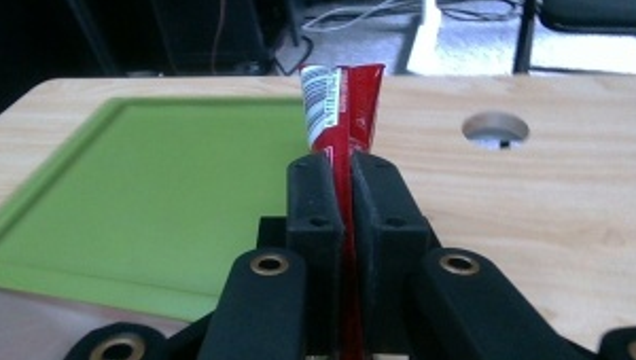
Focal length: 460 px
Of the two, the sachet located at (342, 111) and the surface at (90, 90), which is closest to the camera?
The sachet located at (342, 111).
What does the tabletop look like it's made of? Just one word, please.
Wood
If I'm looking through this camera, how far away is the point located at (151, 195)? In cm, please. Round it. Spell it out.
Eighteen centimetres.
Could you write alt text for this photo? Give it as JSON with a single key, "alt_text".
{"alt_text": "A black robotic gripper pinching a red packet with a barcode over a light wood-look table, with a green tray-like board to the left."}
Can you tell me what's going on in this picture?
A black gripper is holding a shiny red packet with a barcode on it above a light wood-look table. A flat green tray or board lies on the table to the left, and there's a round hole in the tabletop to the right. Cables and dark furniture can be seen on the floor beyond the table.
